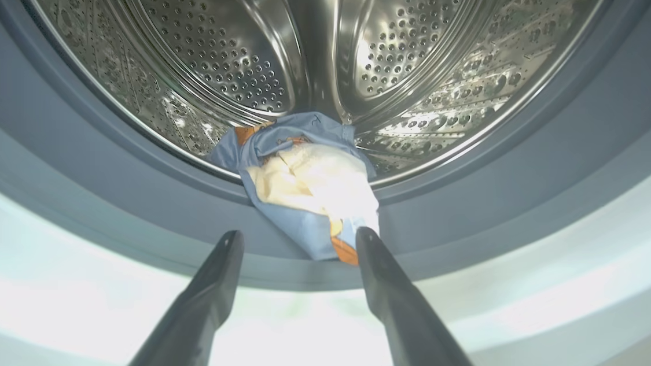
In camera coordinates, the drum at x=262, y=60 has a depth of 42.3 cm.
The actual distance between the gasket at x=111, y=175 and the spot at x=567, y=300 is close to 25.2 cm.
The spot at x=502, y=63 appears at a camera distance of 33.9 cm.
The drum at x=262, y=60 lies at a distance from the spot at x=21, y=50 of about 33.8 cm.
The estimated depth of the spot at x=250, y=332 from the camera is 15.8 cm.
